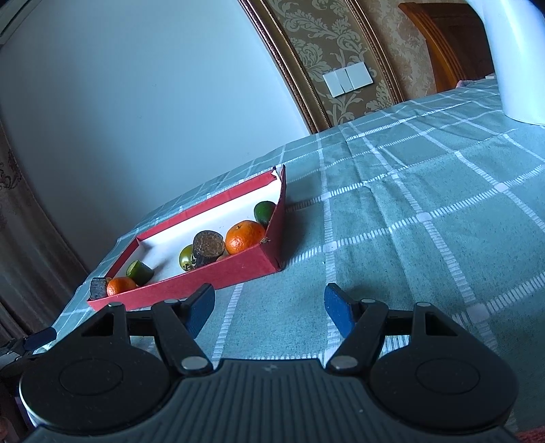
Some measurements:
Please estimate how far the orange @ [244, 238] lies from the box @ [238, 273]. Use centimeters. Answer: 3.6 centimetres.
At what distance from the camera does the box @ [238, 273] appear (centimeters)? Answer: 23.4 centimetres.
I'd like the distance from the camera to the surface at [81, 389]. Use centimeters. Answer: 3.7 centimetres.
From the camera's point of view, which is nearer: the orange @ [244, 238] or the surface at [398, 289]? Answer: The surface at [398, 289].
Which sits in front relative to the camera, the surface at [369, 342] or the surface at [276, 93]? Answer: The surface at [369, 342].
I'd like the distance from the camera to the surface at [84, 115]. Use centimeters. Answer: 77.9 centimetres.
